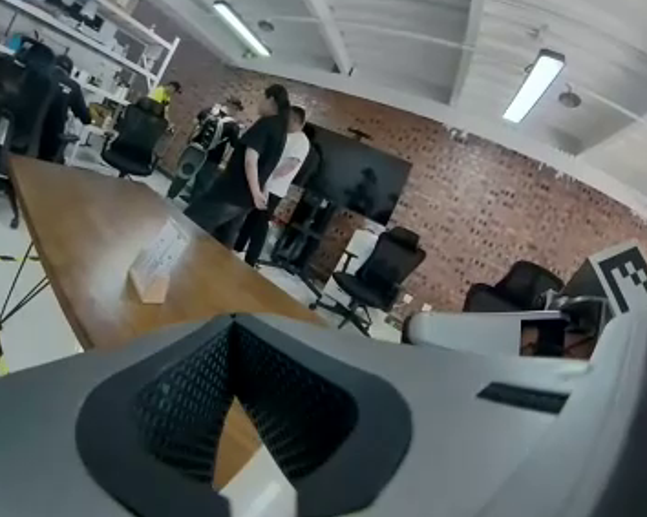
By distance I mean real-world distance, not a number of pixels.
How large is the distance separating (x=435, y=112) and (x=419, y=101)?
0.849 feet

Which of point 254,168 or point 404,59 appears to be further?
point 404,59

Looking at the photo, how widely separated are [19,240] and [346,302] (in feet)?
9.992

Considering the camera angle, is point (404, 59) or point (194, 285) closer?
point (194, 285)

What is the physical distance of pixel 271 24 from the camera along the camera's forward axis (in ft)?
7.654

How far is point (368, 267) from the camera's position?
2985mm

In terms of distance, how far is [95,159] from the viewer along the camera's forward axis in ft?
8.822

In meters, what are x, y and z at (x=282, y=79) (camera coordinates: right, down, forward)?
(-0.526, -2.814, 3.762)

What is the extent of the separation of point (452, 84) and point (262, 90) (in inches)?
113.09

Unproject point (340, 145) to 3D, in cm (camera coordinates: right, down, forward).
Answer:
(22.8, -118.7, 285.4)

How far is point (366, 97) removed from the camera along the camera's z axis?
11.368 ft

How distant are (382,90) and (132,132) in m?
3.260

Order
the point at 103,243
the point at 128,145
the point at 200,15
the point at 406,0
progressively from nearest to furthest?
the point at 103,243
the point at 406,0
the point at 128,145
the point at 200,15

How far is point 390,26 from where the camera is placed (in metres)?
2.317

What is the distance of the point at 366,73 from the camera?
3457 mm

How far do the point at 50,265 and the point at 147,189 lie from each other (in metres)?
0.750

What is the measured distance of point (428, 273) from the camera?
3.516 meters

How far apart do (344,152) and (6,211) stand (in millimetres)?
3089

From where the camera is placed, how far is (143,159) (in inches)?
90.66

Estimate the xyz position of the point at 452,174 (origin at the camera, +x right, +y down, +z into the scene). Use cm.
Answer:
(162.1, -93.8, 334.6)

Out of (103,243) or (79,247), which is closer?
(79,247)

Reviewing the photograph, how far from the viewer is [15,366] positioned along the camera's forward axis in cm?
65.0

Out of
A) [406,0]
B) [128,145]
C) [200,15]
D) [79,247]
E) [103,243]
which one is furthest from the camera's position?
[200,15]
